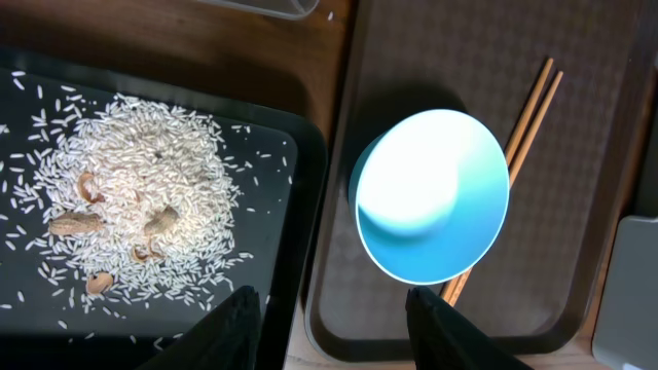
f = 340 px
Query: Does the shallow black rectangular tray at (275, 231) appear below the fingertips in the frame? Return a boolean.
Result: False
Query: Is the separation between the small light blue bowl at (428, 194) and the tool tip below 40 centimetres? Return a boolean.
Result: True
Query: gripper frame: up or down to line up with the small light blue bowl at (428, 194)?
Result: down
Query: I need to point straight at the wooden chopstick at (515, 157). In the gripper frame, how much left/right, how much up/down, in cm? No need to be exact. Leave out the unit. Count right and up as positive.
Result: (16, -4)
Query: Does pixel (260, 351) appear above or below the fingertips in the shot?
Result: Below
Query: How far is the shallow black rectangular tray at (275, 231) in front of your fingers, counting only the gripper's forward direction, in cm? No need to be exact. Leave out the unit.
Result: 13
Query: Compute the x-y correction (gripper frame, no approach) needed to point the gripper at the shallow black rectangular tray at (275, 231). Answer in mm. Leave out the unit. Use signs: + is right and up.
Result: (-41, -64)
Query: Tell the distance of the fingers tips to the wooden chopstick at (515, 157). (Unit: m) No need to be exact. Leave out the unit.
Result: 0.27
